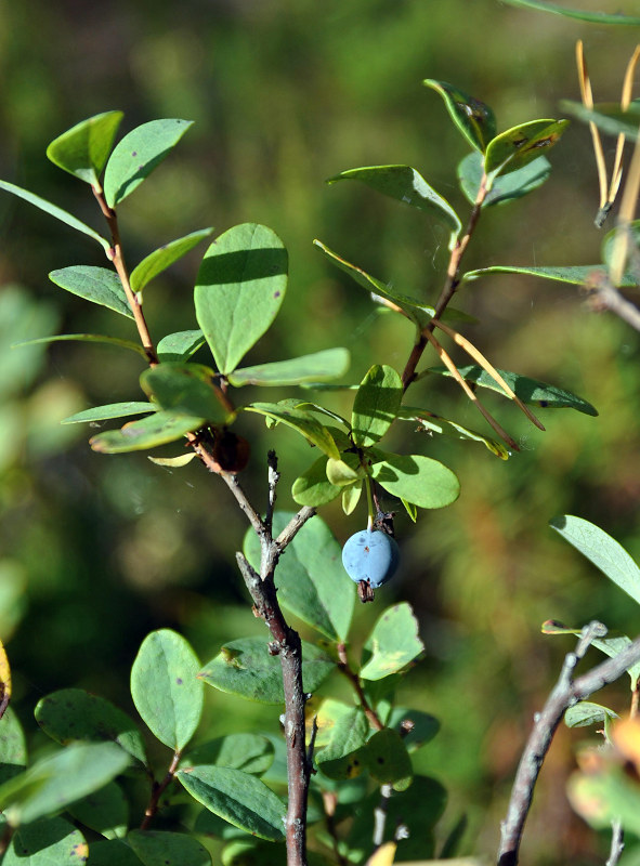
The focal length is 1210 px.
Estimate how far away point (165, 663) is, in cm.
17.7
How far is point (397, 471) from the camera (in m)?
0.158
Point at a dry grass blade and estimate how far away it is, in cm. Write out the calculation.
Position in the image: (469, 391)
Edges: (425, 331), (514, 450)
Apparent span = √((514 - 425)² + (450 - 331)²) = 149 px
Real span ≈ 2.1 cm
Distance from the camera = focal length · real span / apparent span = 1210 · 2.1 / 149 = 17.1 cm
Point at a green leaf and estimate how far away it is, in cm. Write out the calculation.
Position in the image: (524, 388)
Edges: (429, 368), (596, 409)
Apparent span = √((596 - 429)² + (409 - 368)²) = 172 px
Real span ≈ 2.4 cm
Distance from the camera = focal length · real span / apparent span = 1210 · 2.4 / 172 = 16.9 cm
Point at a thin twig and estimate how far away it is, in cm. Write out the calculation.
Position in the image: (159, 791)
Edges: (141, 829), (180, 751)
Apparent span = √((180 - 141)² + (829 - 751)²) = 87 px
Real span ≈ 1.3 cm
Distance from the camera = focal length · real span / apparent span = 1210 · 1.3 / 87 = 18.1 cm
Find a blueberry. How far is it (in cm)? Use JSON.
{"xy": [370, 556], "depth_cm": 17.3}
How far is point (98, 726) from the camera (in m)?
0.177
